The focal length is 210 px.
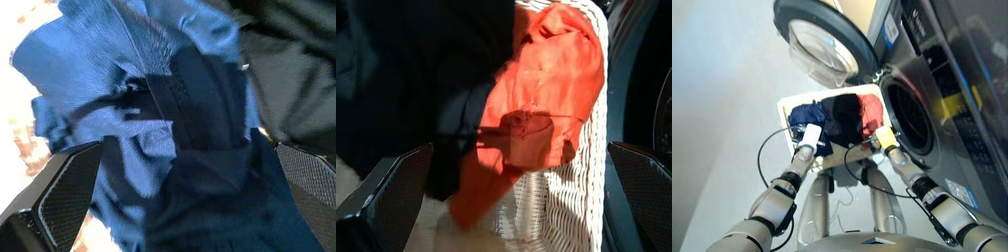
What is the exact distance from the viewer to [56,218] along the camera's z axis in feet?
0.233

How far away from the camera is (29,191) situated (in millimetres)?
66

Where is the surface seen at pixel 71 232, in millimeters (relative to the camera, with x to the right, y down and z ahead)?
(-37, 41, 81)

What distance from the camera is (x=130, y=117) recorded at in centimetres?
13.2

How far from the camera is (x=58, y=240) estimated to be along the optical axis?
71mm

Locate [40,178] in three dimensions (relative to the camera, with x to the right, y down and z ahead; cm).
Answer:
(-4.4, 1.8, 7.2)

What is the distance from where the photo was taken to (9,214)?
0.187ft

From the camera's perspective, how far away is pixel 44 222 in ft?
0.214

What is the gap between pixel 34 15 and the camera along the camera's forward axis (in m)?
0.142

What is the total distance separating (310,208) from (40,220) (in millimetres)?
102

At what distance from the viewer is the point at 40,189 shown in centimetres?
6.7

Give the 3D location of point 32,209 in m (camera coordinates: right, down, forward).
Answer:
(-0.039, 0.024, 0.060)

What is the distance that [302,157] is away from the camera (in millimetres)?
89
